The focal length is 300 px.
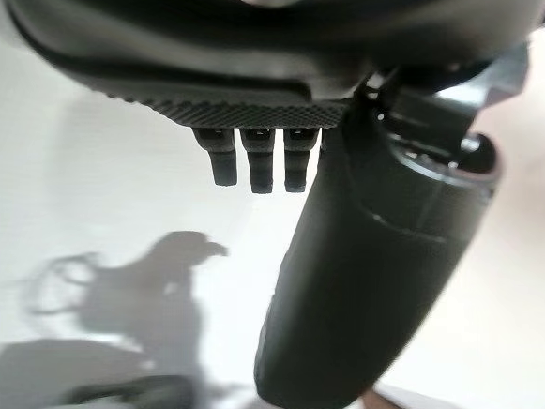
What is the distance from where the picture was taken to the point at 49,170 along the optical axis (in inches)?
18.06

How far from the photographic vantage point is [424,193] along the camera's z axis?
49 millimetres

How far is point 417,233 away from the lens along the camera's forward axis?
51mm

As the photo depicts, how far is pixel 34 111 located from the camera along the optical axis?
46.9cm

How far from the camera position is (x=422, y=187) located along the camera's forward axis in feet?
0.160

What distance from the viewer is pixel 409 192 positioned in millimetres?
49
